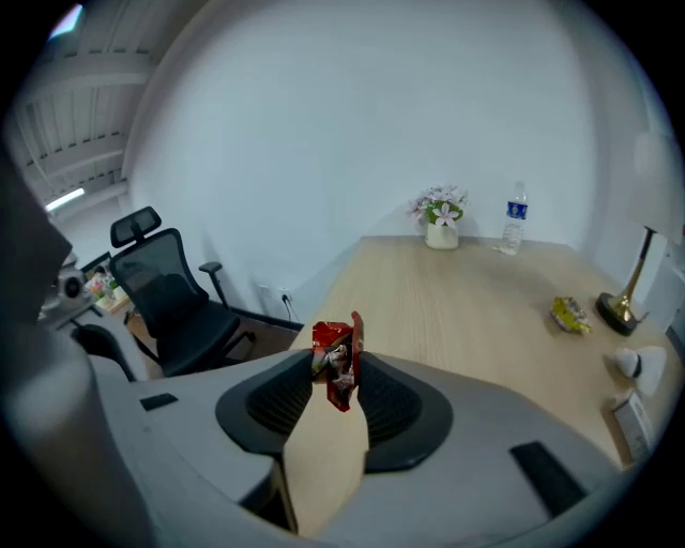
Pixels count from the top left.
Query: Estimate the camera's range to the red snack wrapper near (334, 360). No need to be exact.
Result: The depth is 0.10 m.
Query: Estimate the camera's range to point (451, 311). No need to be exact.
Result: The depth is 0.24 m.
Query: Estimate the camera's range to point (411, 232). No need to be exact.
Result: The depth is 0.59 m.
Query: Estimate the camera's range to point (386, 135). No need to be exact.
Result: The depth is 0.44 m.
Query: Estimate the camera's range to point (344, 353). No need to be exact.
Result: The depth is 0.11 m.
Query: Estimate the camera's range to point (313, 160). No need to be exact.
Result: The depth is 0.56 m.
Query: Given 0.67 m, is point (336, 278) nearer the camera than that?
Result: yes
